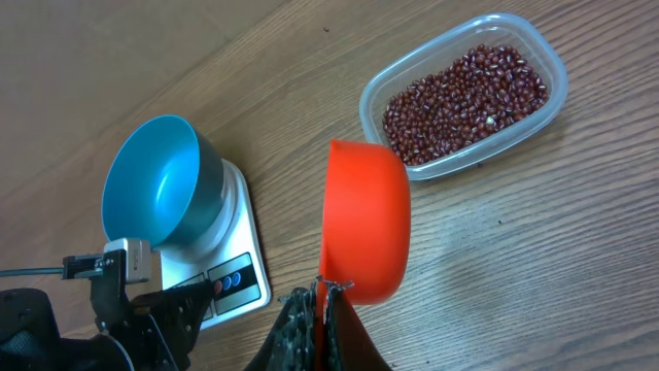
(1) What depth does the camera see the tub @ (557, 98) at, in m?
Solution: 0.243 m
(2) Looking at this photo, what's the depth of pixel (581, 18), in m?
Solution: 0.321 m
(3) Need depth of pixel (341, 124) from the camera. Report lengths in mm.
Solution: 410 mm
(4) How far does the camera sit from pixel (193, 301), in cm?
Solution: 35.5 cm
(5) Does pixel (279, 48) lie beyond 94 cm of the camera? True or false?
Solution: false
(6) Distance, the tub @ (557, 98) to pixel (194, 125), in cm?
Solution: 48.7 cm
